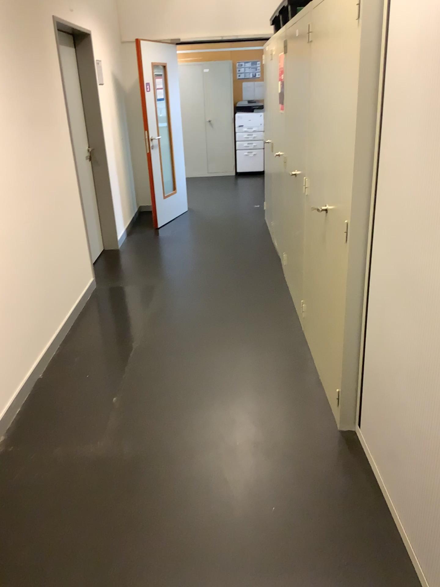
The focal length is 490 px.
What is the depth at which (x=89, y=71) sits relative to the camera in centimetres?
459

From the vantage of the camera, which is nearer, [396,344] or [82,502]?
[396,344]

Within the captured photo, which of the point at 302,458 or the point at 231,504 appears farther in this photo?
the point at 302,458

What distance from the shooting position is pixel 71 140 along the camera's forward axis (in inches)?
156

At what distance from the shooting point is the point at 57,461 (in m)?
2.18

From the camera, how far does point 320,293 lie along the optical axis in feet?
8.33

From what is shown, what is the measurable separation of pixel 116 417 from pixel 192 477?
590mm

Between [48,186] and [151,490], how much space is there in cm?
200

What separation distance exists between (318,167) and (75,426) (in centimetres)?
178

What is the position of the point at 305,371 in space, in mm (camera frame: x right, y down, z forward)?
(488, 480, 2773)

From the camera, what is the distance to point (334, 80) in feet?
6.71

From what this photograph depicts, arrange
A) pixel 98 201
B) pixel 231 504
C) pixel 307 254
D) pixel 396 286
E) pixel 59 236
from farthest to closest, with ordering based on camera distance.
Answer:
pixel 98 201, pixel 59 236, pixel 307 254, pixel 231 504, pixel 396 286

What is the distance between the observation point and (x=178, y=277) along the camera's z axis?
427 cm

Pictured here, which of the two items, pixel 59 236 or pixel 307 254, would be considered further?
pixel 59 236

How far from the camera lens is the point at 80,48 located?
4.36m

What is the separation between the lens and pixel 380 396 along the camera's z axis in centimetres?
185

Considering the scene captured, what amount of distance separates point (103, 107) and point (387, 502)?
176 inches

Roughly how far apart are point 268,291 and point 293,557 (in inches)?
94.7

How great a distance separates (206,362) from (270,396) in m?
0.51

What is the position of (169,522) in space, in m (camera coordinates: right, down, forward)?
(-0.19, 0.89, 1.84)

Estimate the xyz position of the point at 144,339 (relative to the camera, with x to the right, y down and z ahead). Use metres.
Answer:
(-0.49, 0.35, 3.22)

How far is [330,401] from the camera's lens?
2457 millimetres

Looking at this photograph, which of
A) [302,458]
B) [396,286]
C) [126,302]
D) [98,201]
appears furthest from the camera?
[98,201]
